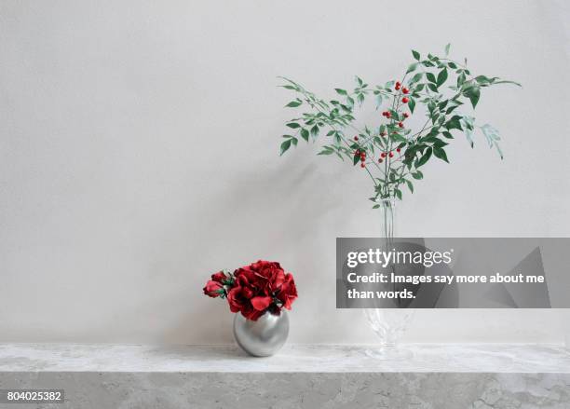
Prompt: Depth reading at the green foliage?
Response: About 4.7 ft

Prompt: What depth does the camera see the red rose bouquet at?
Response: About 4.6 ft

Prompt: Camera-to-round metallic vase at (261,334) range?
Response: About 4.6 ft

